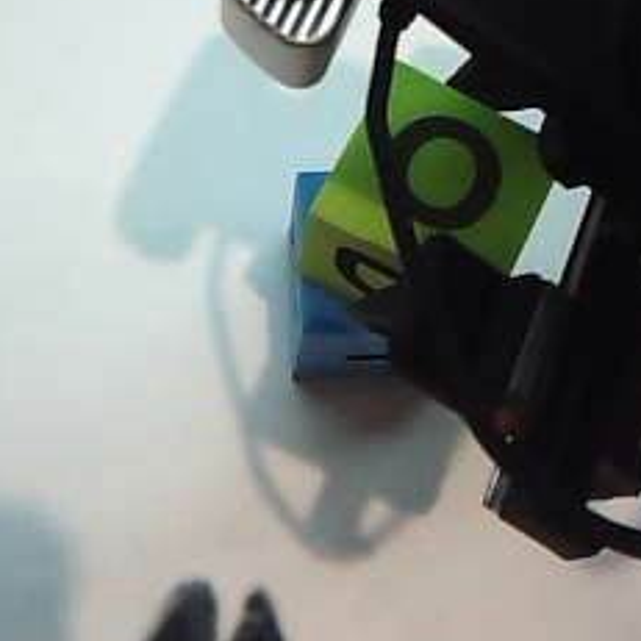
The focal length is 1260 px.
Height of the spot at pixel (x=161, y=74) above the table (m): 0.000
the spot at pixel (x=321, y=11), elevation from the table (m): 0.198
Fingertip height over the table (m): 0.290
